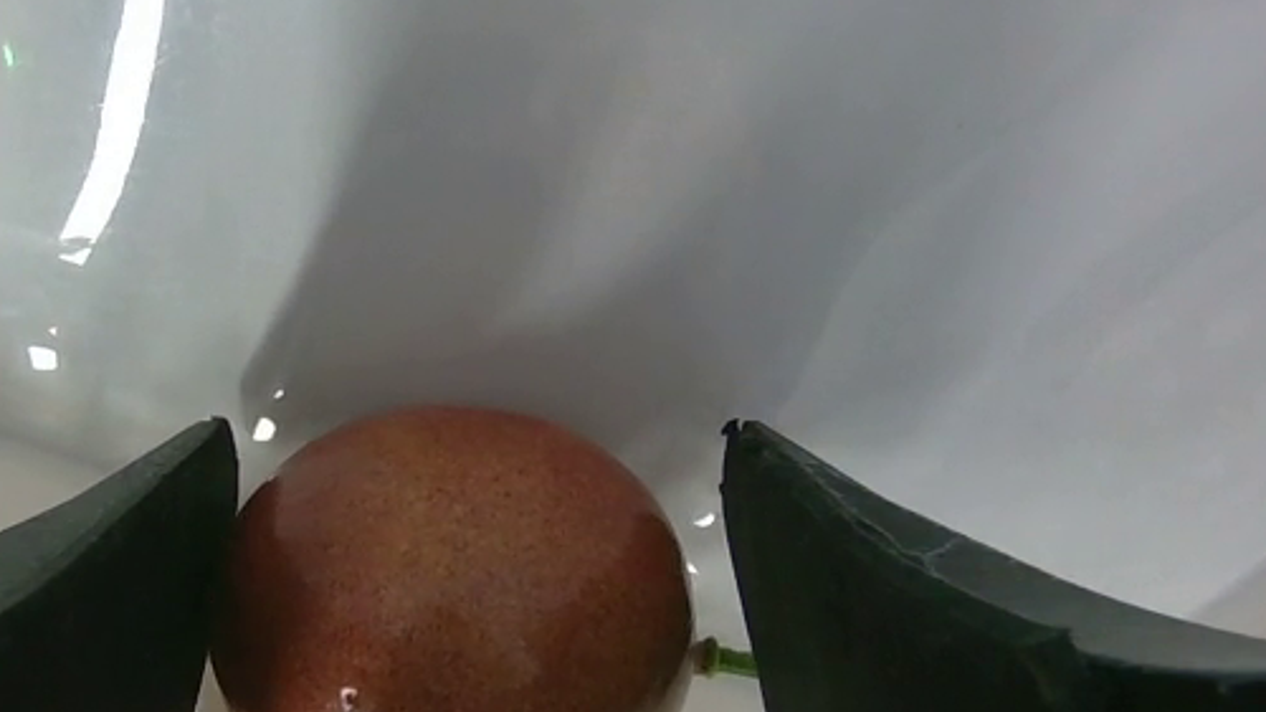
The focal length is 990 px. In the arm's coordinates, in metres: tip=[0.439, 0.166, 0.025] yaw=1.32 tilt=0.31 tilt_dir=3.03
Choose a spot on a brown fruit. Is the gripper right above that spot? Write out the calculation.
Brown fruit: at (451, 622)
Going straight down, the gripper lands at: (476, 434)
Gap right in the image ≈ -0.001 m
Gap up in the image ≈ 0.006 m (measured in the arm's xy plane; from this camera angle, the point appears below the landing spot)
Image right, in the arm's axes = (cos(yaw), sin(yaw)) = (cos(1.32), sin(1.32)) = (0.248, 0.969)
Image up, in the arm's axes = (-sin(yaw), cos(yaw)) = (-0.969, 0.248)
Move = gap right · image right + gap up · image up = -0.001 · (0.248, 0.969) + 0.006 · (-0.969, 0.248) = (-0.006, 0.001) m
Goal = tip + move = (0.439, 0.166) + (-0.006, 0.001) = (0.433, 0.167) m
Distance to move = √((-0.006)² + 0.001²) = 0.006 m
Lined up (within 0.02 m)? 0.006 < 0.02, so yes
